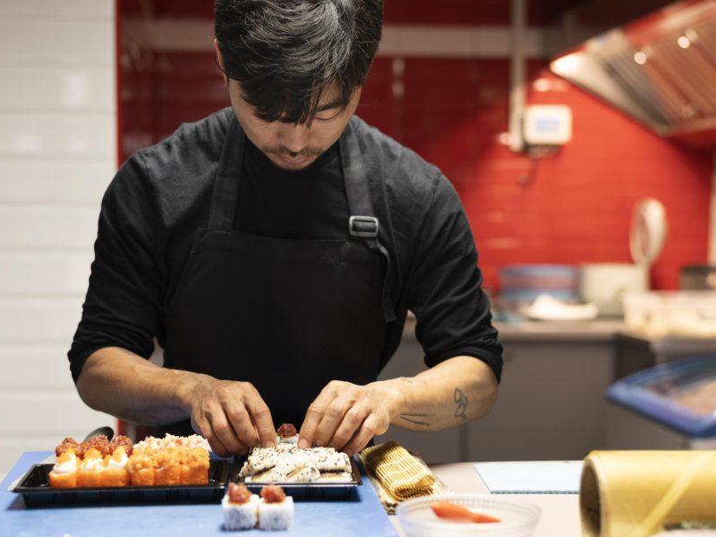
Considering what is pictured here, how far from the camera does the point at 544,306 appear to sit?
4662mm

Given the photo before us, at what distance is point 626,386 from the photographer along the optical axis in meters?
3.80

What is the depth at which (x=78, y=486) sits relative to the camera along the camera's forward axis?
4.53 feet

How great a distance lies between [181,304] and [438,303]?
0.50 m

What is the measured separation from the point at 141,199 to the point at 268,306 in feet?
1.08

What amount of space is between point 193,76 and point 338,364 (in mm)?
3334

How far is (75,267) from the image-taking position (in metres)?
2.78

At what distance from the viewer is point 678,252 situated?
5199 mm

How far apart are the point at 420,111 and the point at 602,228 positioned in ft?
3.73

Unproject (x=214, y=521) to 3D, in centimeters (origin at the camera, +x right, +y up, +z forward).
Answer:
(-19, -33, 129)

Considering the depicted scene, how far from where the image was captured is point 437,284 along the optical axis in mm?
1931

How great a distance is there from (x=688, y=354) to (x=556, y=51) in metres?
1.79

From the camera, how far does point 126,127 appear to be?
302cm

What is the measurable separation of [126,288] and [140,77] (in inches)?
79.2

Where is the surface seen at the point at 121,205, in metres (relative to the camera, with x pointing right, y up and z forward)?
(-0.46, 0.12, 1.91)

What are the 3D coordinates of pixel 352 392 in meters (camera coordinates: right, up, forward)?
(-0.01, -0.20, 1.58)

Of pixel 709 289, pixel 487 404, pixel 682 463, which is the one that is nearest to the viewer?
pixel 682 463

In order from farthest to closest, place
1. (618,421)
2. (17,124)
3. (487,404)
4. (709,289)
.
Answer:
(709,289) > (618,421) > (17,124) > (487,404)

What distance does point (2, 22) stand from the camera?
272 centimetres

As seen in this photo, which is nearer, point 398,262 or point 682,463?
point 682,463

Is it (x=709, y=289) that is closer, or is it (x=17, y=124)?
(x=17, y=124)

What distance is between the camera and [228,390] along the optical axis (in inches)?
61.6
